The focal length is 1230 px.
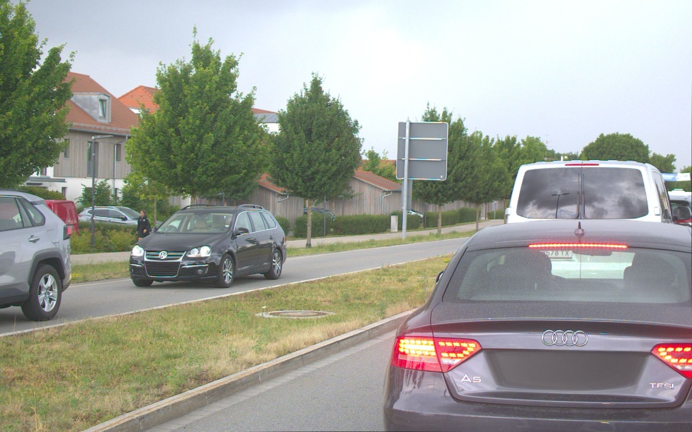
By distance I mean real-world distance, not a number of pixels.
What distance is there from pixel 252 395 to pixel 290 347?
6.46 feet

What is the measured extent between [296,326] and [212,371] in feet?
13.7

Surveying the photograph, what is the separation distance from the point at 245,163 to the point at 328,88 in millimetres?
13268

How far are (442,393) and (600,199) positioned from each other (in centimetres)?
875

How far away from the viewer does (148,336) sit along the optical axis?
13.0 metres

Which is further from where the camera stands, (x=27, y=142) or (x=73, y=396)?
(x=27, y=142)

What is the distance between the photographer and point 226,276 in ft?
70.0

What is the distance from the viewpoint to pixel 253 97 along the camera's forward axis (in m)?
38.7

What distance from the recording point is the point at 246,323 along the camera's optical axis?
14.9 meters

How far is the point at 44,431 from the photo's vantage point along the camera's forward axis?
7.82 metres

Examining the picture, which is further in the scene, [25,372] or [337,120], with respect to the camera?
[337,120]

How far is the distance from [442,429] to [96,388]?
15.6ft

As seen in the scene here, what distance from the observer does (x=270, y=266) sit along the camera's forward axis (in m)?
23.0

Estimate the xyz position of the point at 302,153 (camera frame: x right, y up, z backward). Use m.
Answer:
(-1.64, 2.33, -49.83)

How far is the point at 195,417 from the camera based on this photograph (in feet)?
28.4

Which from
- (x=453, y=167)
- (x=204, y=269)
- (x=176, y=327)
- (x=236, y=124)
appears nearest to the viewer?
(x=176, y=327)

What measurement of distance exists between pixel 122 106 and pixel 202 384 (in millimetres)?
71103

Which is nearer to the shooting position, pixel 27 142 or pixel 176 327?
pixel 176 327

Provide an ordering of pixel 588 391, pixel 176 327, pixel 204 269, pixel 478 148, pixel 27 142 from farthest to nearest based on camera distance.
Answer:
pixel 478 148, pixel 27 142, pixel 204 269, pixel 176 327, pixel 588 391

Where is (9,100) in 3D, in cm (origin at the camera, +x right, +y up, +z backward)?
(-714, 236, -2643)

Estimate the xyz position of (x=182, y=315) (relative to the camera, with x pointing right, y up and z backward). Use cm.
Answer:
(-201, -129, -1543)

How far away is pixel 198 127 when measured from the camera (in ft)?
124

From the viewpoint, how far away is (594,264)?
5.52 meters
